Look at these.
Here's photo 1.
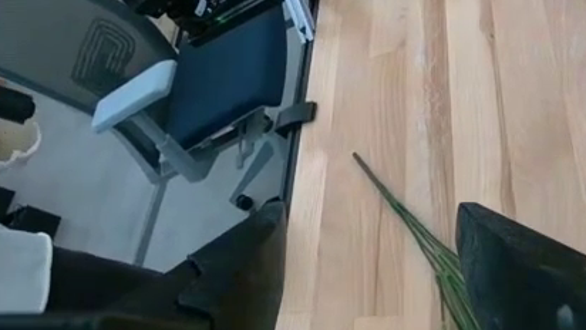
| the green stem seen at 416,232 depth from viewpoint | 385 millimetres |
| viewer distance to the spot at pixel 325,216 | 461 millimetres |
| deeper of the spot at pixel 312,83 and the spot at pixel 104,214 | the spot at pixel 104,214 |
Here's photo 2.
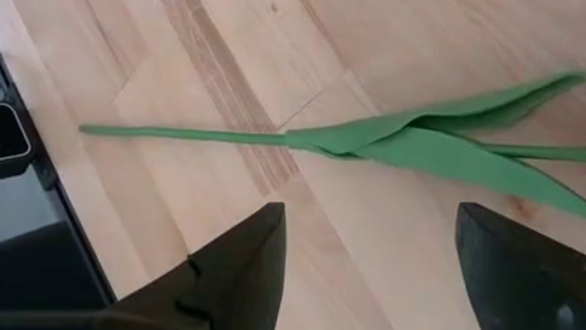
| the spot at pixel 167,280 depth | 70 millimetres |
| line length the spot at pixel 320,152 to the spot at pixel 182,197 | 96 millimetres |
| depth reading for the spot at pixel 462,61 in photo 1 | 428 millimetres |
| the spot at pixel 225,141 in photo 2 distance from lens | 228 millimetres |
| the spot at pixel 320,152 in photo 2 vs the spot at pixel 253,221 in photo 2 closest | the spot at pixel 253,221 in photo 2 |
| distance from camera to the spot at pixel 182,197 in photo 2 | 256 millimetres |
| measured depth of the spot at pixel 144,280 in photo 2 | 292 millimetres |
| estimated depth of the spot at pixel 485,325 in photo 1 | 90 millimetres |
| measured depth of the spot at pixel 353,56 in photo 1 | 537 millimetres |
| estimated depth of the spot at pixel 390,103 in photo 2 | 173 millimetres |
